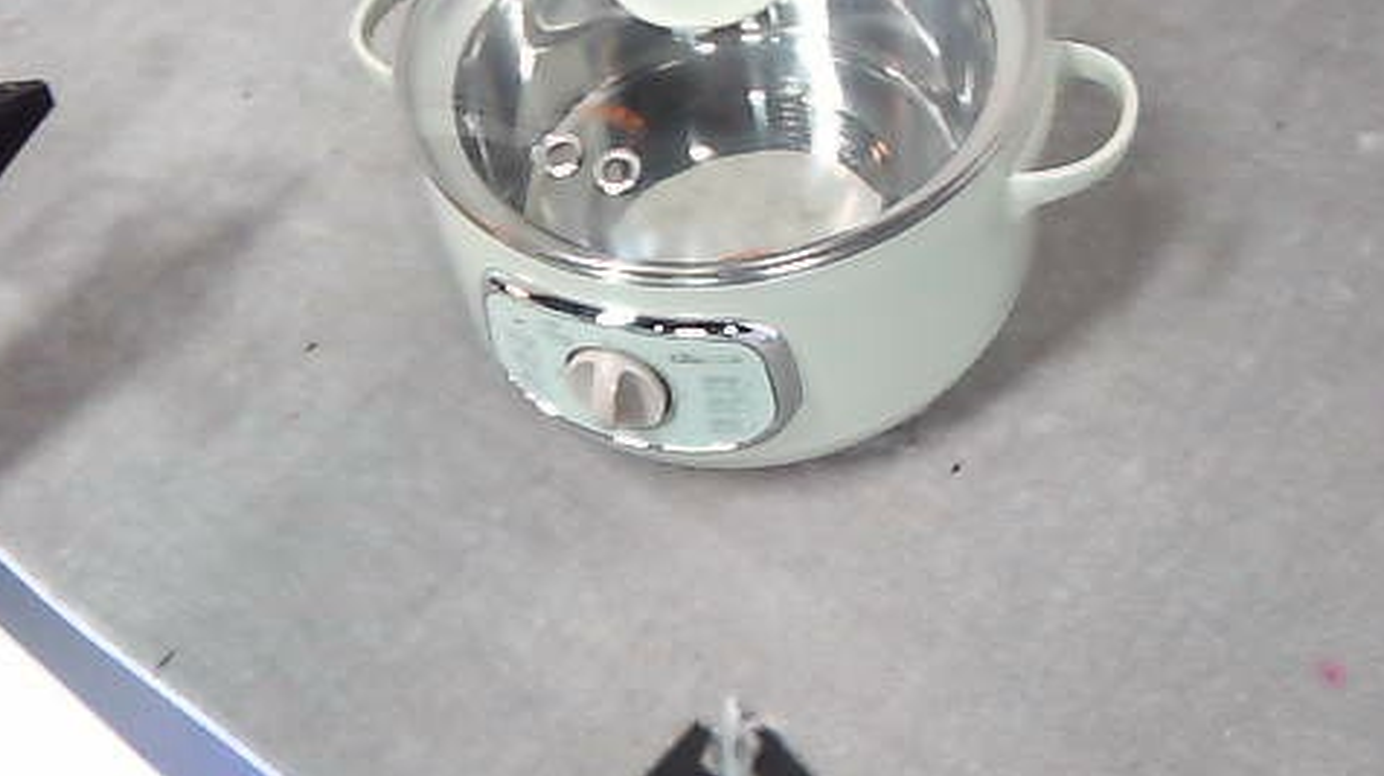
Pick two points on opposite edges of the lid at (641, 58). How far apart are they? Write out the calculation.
True span ~ 23.3 cm
Opposite edges: (403, 79), (1040, 24)
Span in pixels = sqrt((1040 - 403)**2 + (79 - 24)**2) = 639 px
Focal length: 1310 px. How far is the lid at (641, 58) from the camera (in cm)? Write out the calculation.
Depth = focal length * true span / span in pixels = 1310 * 23.3 / 639 = 47.8 cm
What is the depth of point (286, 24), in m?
0.711
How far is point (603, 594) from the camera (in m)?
0.524
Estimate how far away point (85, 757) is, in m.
0.507
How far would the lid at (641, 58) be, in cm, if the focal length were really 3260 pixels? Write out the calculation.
Depth = focal length * true span / span in pixels = 3260 * 23.3 / 639 = 118.9 cm
